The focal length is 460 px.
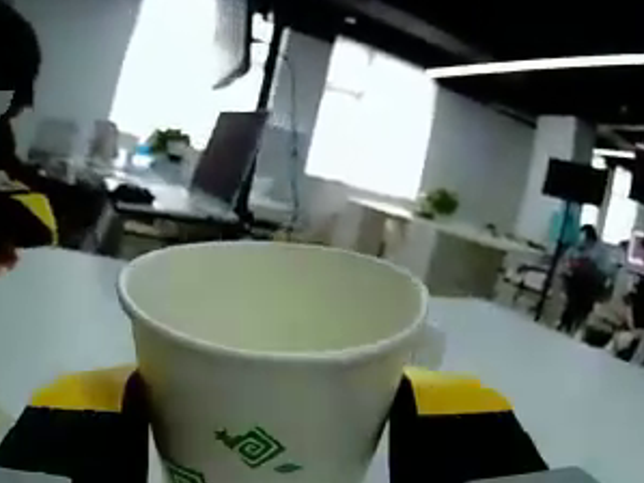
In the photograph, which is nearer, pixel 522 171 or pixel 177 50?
pixel 177 50

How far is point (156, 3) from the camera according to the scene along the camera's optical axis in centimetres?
434.7

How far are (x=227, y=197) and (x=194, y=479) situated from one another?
92.2 centimetres

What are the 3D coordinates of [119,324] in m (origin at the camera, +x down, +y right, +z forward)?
(0.118, -0.263, 0.557)

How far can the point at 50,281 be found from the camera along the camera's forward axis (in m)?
0.613

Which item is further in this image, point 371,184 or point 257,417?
point 371,184

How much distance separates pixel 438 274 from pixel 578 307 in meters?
1.444

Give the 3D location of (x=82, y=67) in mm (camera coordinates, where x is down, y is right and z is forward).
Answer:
(-1826, -2562, 4164)

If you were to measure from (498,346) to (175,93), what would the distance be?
183.15 inches

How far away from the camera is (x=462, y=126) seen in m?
6.363

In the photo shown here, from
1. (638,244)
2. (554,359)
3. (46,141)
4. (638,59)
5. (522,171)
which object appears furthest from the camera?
(522,171)

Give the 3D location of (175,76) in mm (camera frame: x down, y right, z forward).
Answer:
(-1812, -1608, 4624)

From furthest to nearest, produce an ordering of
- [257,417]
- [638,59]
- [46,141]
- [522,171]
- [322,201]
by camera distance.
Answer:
[522,171]
[322,201]
[46,141]
[638,59]
[257,417]

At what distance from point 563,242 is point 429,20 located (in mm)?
2699

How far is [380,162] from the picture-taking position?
234.63 inches

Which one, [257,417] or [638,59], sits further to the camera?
[638,59]

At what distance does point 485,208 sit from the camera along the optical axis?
266.72 inches

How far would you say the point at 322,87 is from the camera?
5428 mm

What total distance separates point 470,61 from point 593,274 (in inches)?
115.82

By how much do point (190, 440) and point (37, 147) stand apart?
15.212 feet

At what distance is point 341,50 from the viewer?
17.827 feet

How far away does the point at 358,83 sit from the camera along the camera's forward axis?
5.619m

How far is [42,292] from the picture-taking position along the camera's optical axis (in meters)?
0.563
